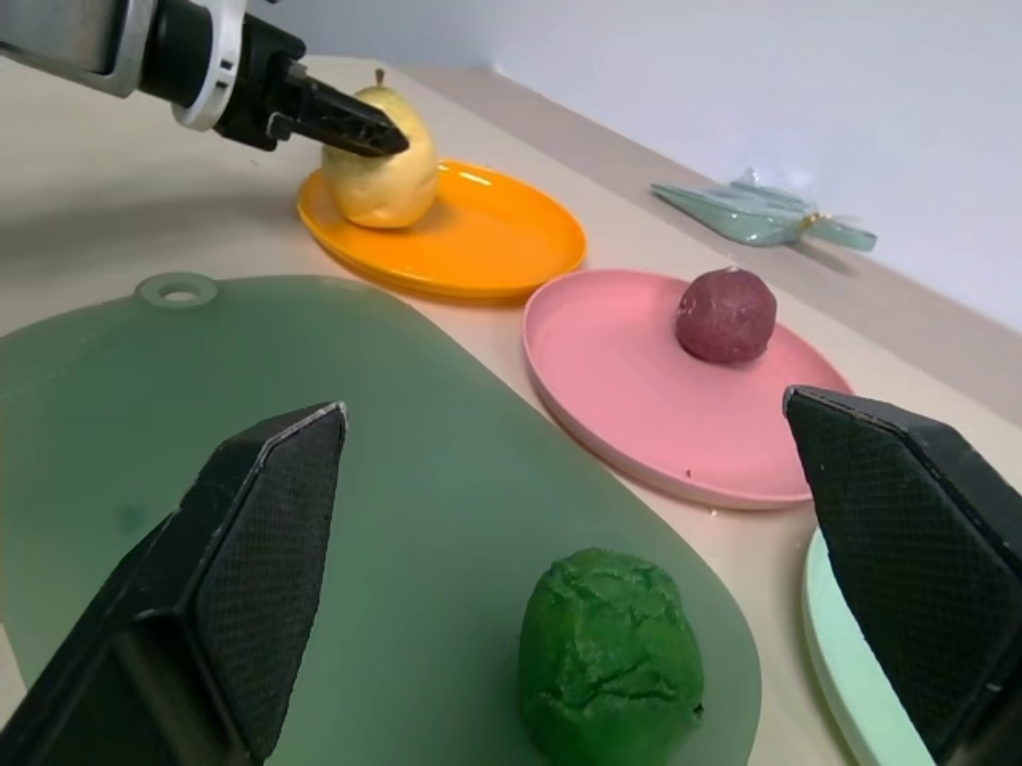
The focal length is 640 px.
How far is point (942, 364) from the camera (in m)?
0.477
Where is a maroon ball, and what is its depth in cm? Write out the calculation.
Pixel: (725, 318)
Endpoints: (676, 315), (775, 315)
Size in the image = 775 − 676 = 99 px
Physical size ≈ 5.5 cm
Distance from the camera = focal length × physical size / size in the image = 640 × 5.5 / 99 = 35.6 cm
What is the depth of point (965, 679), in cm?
6.4
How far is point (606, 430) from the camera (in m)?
0.311
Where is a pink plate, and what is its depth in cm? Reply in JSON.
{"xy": [594, 343], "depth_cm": 37.2}
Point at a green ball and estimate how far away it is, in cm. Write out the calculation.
Pixel: (609, 653)
Endpoints: (519, 657), (700, 657)
Size in the image = 700 − 519 = 181 px
Physical size ≈ 4.9 cm
Distance from the camera = focal length × physical size / size in the image = 640 × 4.9 / 181 = 17.3 cm
